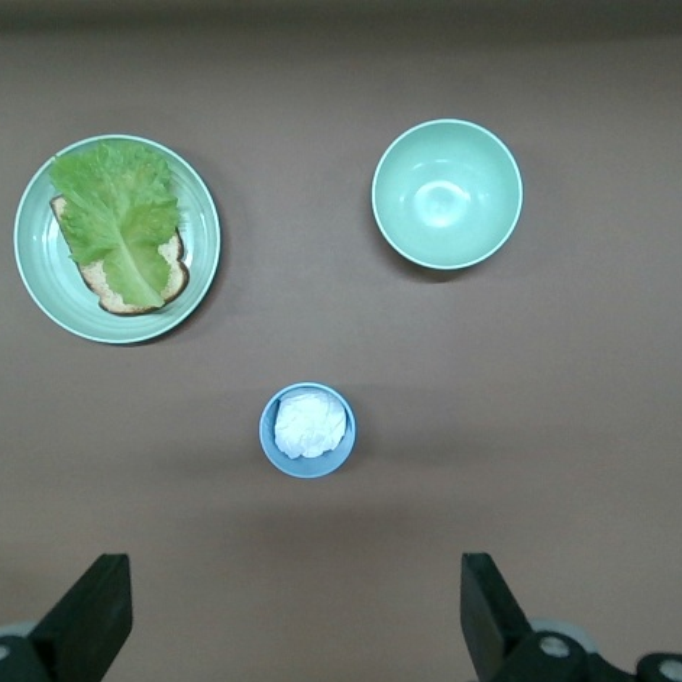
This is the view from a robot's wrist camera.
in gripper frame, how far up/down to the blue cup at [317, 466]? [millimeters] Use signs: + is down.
73
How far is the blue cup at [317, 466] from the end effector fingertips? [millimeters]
357
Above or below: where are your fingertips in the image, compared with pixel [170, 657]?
above
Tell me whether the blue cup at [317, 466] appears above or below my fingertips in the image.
above
